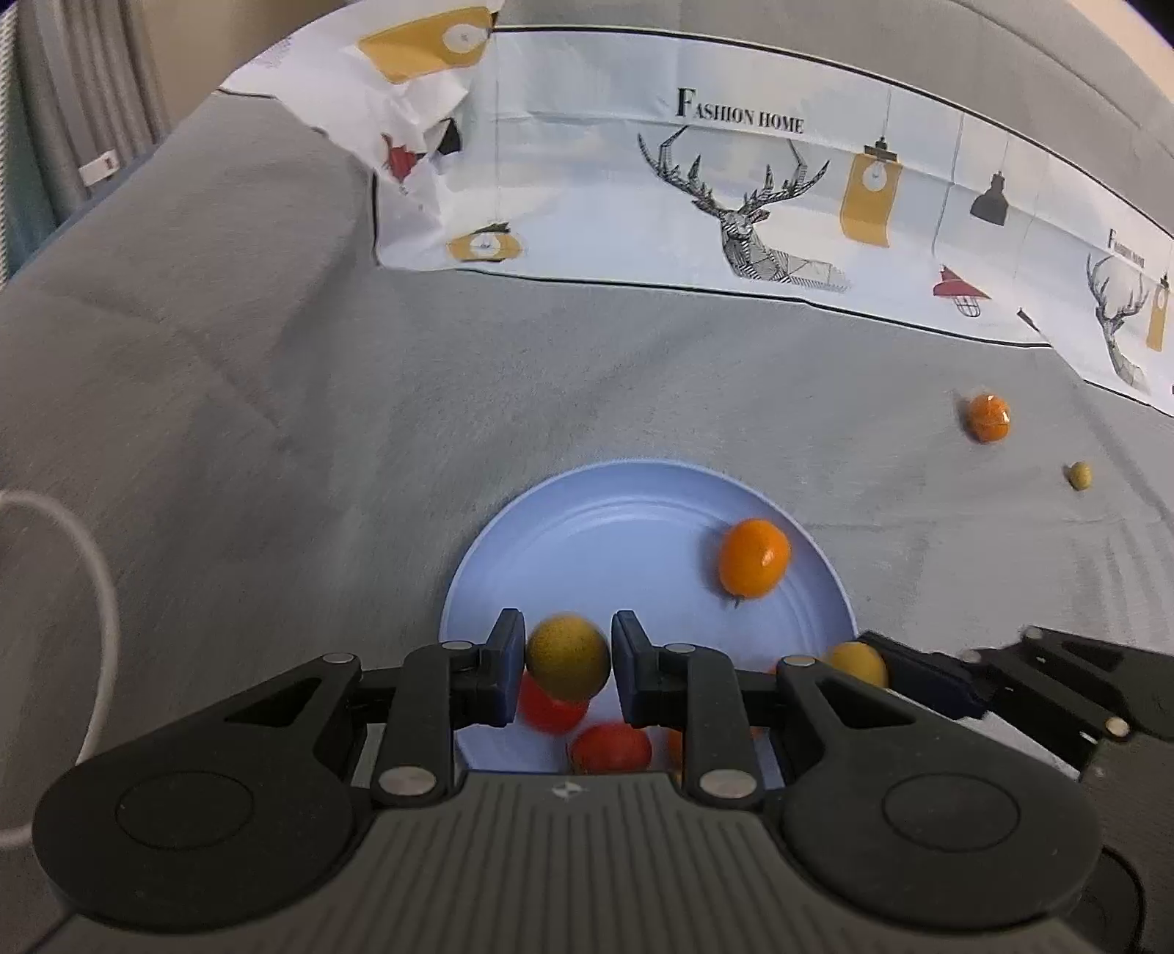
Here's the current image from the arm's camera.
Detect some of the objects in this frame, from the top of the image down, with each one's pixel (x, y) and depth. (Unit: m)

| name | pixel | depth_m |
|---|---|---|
| orange cherry tomato | [988, 417] | 0.331 |
| blue plate | [593, 542] | 0.270 |
| orange cherry tomato | [755, 554] | 0.251 |
| red cherry tomato | [548, 715] | 0.209 |
| red cherry tomato | [615, 747] | 0.200 |

